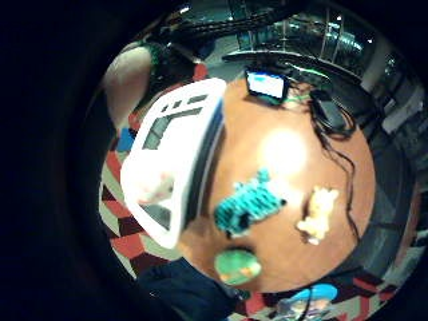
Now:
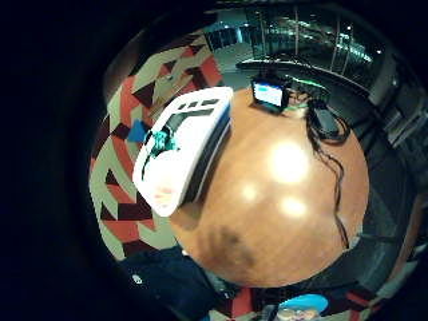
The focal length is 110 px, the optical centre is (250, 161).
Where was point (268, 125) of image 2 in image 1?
[268, 120]
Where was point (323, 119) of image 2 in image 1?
[328, 112]
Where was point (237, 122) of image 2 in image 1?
[232, 119]
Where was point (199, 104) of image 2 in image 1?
[186, 103]
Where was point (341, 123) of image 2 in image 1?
[346, 116]
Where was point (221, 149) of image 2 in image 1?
[217, 153]
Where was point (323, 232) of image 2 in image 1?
[335, 233]
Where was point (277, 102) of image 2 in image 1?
[277, 93]
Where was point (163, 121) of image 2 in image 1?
[149, 126]
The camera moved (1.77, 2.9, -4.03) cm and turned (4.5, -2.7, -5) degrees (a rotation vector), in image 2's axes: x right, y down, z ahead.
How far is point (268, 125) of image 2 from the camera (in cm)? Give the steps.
Match in image 1: (268, 120)
Lens distortion: small
Without the rotation = (268, 120) rotated by (-4.5, 2.7, 5) degrees = (276, 131)
Parallax in x = 276 − 268 = 8 px, too small to triangulate
Depth by eye ≈ 34.5 cm
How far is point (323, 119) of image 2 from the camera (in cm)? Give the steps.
Match in image 1: (328, 112)
Lens distortion: too large to triangulate
Depth by eye ≈ 27.6 cm
